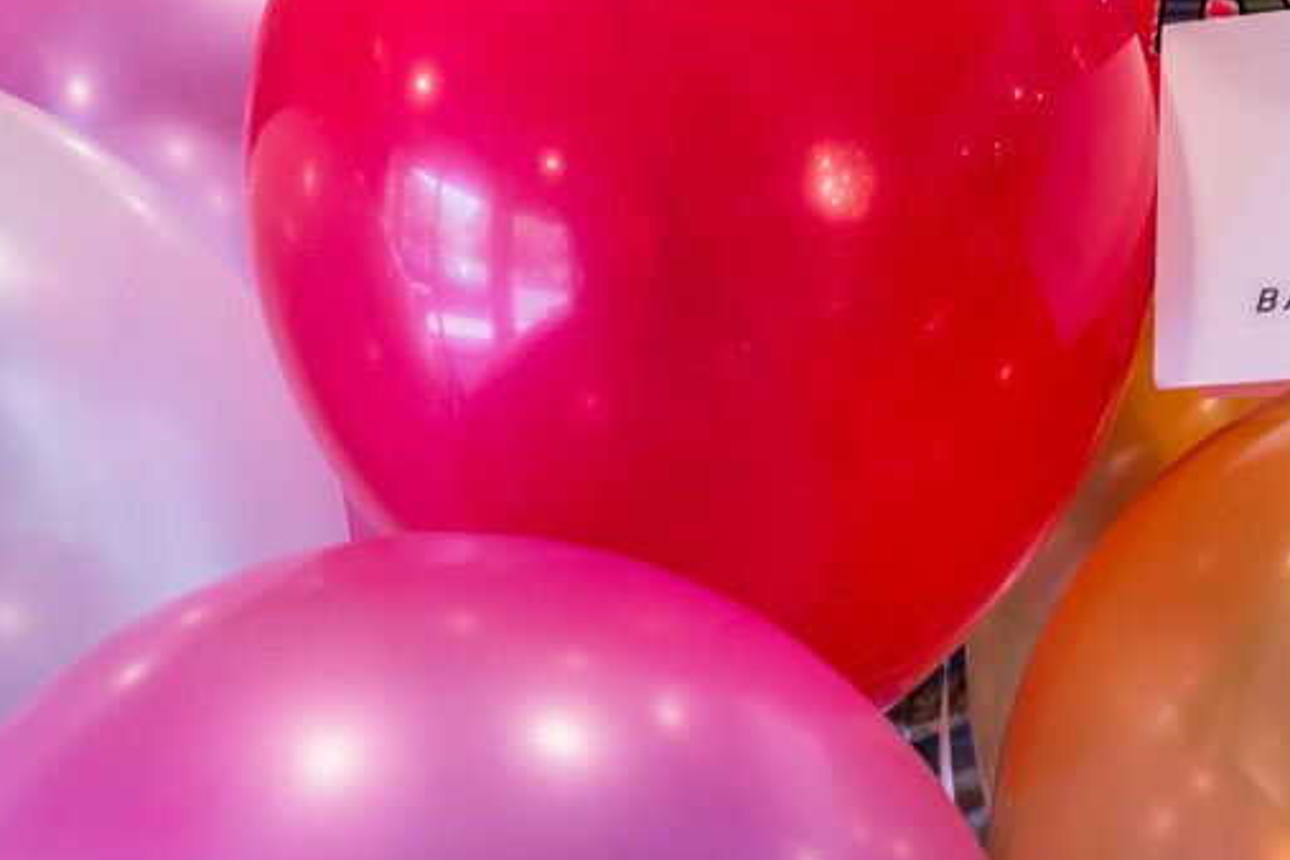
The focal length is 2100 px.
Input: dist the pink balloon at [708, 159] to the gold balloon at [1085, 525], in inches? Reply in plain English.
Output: The Euclidean distance from the pink balloon at [708, 159] to the gold balloon at [1085, 525] measures 9.6 inches.
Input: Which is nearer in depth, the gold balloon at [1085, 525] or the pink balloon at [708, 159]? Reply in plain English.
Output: Between the gold balloon at [1085, 525] and the pink balloon at [708, 159], the lens is nearest to the pink balloon.
